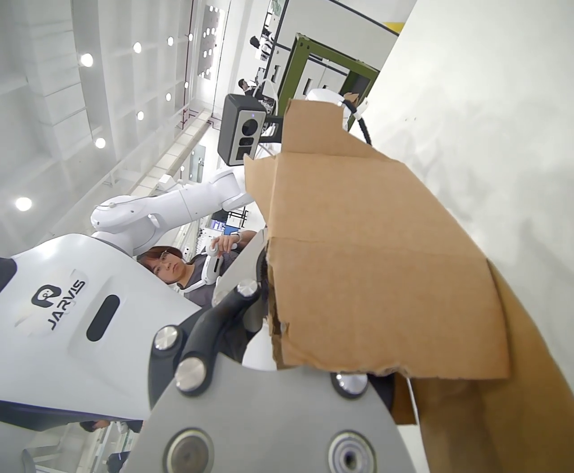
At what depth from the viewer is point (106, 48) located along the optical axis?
3.834 m

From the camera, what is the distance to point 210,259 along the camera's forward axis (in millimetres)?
992

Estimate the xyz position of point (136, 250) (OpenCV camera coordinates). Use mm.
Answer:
(-339, 58, 505)

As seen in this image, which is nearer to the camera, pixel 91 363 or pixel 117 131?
pixel 91 363

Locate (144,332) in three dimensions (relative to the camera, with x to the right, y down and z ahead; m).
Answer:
(-0.219, 0.174, 0.340)

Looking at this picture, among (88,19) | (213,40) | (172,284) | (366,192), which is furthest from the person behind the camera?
(213,40)

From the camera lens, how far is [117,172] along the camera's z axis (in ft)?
16.246

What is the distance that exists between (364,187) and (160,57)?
7.267m

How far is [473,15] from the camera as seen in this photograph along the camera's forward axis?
24.3cm

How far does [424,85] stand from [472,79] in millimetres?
93

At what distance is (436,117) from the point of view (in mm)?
289

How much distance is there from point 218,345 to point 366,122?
0.550 m

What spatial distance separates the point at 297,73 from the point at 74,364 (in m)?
0.960

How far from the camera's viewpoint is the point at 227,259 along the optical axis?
3.467 ft

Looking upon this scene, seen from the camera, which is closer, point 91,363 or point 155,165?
point 91,363

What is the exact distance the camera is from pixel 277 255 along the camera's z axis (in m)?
0.072

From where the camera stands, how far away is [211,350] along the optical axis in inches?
2.45

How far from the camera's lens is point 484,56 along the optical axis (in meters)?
0.225

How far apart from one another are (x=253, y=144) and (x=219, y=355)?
0.671 feet

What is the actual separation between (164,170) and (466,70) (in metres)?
6.566

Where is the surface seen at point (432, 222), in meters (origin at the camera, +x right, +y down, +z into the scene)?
(0.064, -0.001, 0.086)

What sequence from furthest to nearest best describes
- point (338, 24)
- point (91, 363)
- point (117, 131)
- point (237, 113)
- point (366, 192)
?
point (117, 131)
point (338, 24)
point (91, 363)
point (237, 113)
point (366, 192)

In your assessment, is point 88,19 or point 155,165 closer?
point 88,19
